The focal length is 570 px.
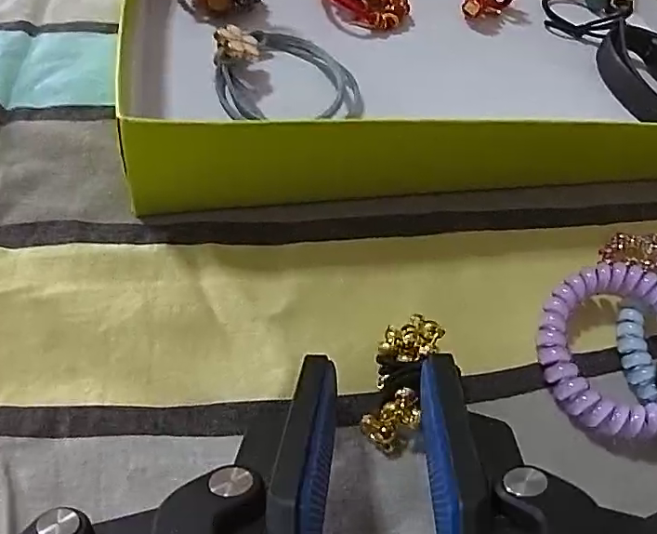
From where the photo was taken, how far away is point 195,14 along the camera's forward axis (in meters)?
0.210

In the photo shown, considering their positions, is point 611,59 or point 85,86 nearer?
point 85,86

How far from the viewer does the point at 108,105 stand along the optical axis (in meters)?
0.174

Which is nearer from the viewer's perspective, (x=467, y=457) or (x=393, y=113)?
(x=467, y=457)

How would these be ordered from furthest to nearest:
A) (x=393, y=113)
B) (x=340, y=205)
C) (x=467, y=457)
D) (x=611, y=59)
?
(x=611, y=59) > (x=393, y=113) > (x=340, y=205) > (x=467, y=457)

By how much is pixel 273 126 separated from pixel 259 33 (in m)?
0.083

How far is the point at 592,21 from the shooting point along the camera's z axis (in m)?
0.239

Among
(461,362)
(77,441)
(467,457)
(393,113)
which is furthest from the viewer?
(393,113)

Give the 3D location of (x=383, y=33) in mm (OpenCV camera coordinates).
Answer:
(21, -94, 217)

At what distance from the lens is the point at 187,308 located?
14.0cm

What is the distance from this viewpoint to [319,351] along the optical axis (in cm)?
14.0

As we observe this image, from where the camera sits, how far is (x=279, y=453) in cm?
9.2

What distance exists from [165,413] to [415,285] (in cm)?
7.4

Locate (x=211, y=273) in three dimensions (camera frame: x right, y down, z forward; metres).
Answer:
(-0.031, 0.002, 0.147)

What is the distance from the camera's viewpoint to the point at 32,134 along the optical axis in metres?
0.162

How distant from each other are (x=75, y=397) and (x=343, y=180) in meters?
0.091

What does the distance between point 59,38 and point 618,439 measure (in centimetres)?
23.4

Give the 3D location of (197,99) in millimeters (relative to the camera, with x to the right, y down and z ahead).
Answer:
(-44, -55, 181)

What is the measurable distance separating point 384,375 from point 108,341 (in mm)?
68

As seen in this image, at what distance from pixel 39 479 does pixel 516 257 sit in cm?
14.4

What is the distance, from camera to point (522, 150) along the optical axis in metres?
0.160

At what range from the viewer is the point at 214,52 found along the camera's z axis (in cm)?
19.7
